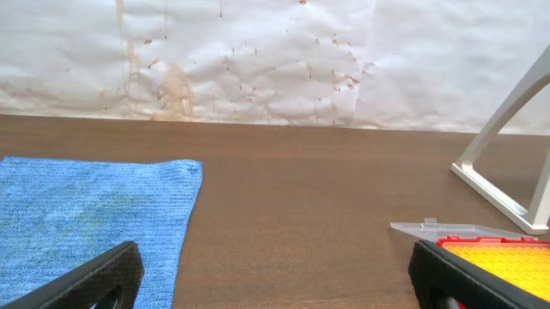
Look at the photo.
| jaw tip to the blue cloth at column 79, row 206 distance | 13 inches. |
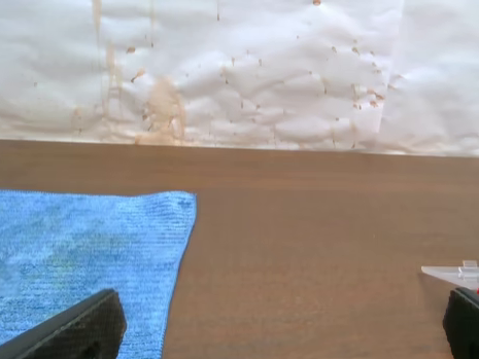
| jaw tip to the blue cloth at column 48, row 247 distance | 13 inches. |
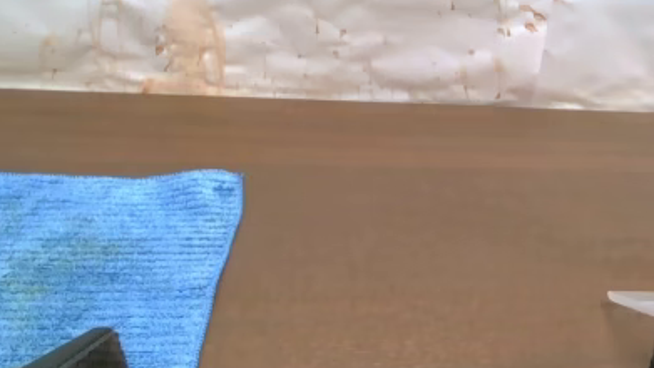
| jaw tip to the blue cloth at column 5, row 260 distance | 13 inches. |
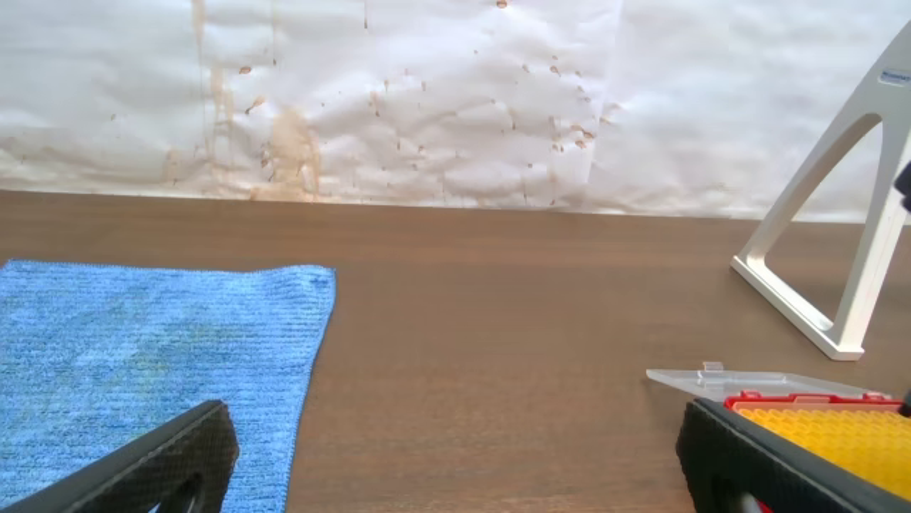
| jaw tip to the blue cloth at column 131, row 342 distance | 13 inches. |
